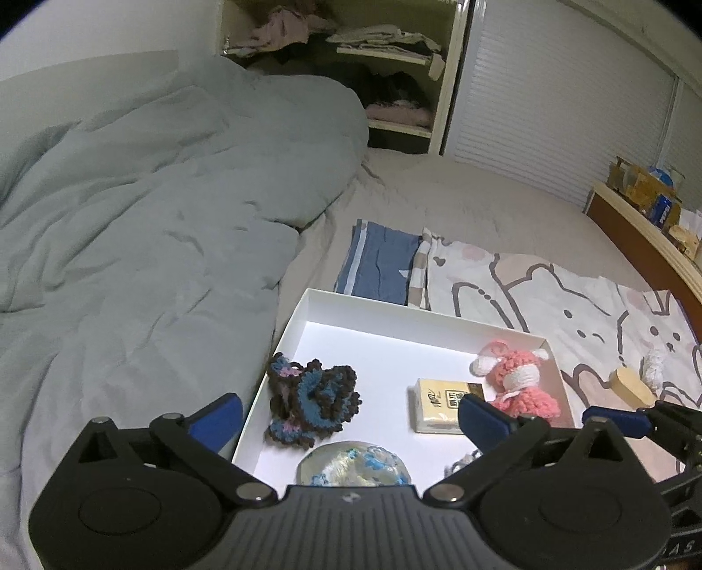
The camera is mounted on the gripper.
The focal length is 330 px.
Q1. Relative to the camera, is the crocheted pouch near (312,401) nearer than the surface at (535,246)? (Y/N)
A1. Y.

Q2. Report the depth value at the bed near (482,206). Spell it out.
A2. Seven hundred sixty-two millimetres.

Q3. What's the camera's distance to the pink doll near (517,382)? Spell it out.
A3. Three hundred eighteen millimetres.

